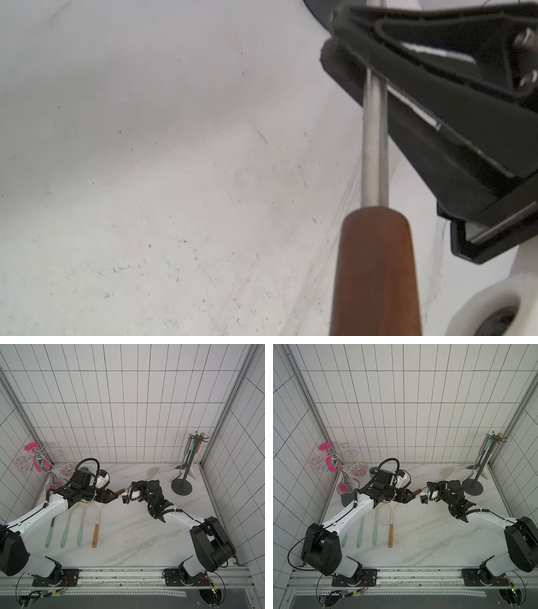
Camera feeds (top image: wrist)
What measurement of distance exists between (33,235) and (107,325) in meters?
0.07

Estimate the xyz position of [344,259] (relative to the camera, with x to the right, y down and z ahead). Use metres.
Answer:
(0.019, 0.022, 0.100)

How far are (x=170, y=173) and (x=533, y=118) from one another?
24.0 cm

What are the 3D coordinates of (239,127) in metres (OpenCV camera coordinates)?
(-0.026, -0.031, 0.361)

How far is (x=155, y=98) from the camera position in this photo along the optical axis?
0.33 m

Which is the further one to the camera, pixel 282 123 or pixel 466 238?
pixel 282 123

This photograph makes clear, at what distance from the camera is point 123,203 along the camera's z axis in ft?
0.93

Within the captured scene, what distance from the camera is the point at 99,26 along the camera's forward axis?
1.048 ft

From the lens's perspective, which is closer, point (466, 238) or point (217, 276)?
point (466, 238)

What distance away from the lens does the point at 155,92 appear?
327 mm

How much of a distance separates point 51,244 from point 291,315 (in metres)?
0.18

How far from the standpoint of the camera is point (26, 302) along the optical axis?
0.23 m

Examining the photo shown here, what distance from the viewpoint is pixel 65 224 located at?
257 mm

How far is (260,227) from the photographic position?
1.111ft

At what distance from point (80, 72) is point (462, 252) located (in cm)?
26.9

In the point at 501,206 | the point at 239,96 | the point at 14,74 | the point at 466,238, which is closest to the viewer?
the point at 501,206

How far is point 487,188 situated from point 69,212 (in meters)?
0.24

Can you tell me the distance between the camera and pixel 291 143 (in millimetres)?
390

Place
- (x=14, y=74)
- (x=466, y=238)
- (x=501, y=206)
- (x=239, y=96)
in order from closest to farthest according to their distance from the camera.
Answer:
(x=501, y=206) → (x=466, y=238) → (x=14, y=74) → (x=239, y=96)

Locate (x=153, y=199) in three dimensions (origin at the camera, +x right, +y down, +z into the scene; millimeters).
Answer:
(-84, 23, 295)

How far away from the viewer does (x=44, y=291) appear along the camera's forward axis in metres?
0.24

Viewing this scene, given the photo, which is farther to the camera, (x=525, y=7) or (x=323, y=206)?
(x=323, y=206)
